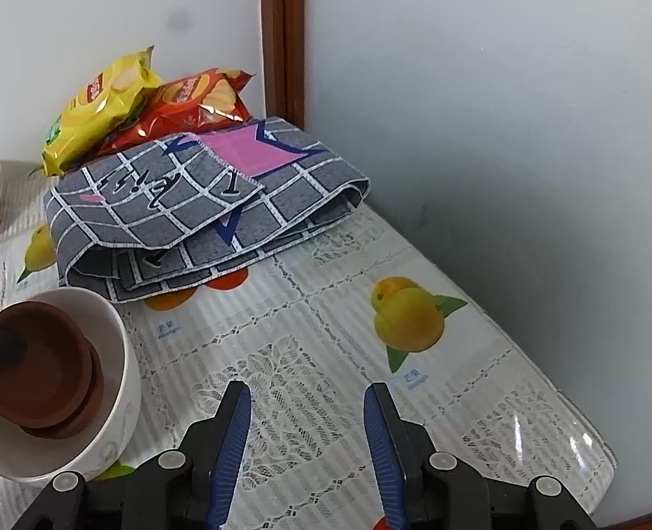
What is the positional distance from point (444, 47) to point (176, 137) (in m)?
0.288

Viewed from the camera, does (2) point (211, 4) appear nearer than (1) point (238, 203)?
No

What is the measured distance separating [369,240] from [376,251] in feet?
0.044

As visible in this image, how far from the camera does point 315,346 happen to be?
0.761ft

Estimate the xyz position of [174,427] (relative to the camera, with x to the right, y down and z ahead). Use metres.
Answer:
(-0.089, 0.095, 0.185)

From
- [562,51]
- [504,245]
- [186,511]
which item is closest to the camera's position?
[186,511]

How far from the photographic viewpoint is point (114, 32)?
366 mm

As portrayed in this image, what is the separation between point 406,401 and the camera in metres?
0.208

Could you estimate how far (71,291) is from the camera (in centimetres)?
17.9

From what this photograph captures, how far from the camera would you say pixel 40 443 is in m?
0.140

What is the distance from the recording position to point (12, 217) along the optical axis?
0.316 m

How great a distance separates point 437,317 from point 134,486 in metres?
0.231

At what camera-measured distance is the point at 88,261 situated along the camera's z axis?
8.93 inches

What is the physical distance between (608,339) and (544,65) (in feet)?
0.841

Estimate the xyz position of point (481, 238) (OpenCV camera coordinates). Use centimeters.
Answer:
(17.6, -3.3, 38.4)

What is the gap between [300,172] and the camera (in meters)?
0.300

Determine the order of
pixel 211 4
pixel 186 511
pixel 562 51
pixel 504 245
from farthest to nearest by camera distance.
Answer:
1. pixel 211 4
2. pixel 504 245
3. pixel 562 51
4. pixel 186 511

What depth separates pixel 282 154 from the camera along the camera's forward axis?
32.8 centimetres

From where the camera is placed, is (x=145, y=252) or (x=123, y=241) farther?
(x=145, y=252)

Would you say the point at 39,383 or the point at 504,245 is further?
the point at 504,245

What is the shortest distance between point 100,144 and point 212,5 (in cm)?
27.3

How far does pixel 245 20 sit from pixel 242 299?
0.478 meters

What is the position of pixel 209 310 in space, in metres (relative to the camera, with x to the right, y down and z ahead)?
(-0.082, 0.031, 0.245)
